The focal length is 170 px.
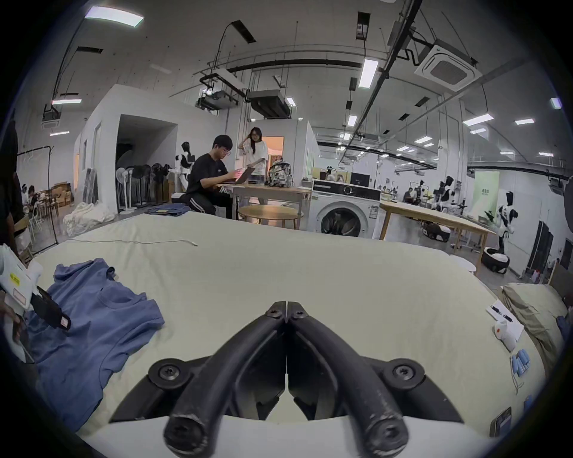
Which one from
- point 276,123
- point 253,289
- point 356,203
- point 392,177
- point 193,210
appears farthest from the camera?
point 392,177

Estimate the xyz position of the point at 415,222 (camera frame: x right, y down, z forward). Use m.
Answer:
(4.555, -0.227, 4.854)

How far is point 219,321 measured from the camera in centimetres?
30.2

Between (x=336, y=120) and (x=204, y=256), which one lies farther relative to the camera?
(x=336, y=120)

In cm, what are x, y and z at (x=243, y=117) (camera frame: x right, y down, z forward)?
(-166.0, -425.6, 547.1)

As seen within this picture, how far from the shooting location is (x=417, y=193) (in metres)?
5.154

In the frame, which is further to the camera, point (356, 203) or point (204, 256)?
point (356, 203)

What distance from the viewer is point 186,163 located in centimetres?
322.1

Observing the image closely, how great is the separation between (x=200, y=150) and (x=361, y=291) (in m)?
6.126

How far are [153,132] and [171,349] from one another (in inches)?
260.58

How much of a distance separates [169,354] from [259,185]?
170.0 cm

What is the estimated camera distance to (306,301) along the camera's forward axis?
1.301ft

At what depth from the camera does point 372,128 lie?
7.179 m

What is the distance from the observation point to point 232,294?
0.392 metres

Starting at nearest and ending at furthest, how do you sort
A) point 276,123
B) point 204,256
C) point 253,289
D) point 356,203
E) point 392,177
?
point 253,289 → point 204,256 → point 356,203 → point 276,123 → point 392,177

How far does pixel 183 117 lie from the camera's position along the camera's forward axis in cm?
382.7

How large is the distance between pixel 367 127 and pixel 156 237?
387.48 inches

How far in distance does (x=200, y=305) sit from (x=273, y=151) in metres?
7.123

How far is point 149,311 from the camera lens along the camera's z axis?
255mm

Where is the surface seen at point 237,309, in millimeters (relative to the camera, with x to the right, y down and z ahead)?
(-111, 181, 345)

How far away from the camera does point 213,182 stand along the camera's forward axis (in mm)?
1553

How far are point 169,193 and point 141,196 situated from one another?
859 mm
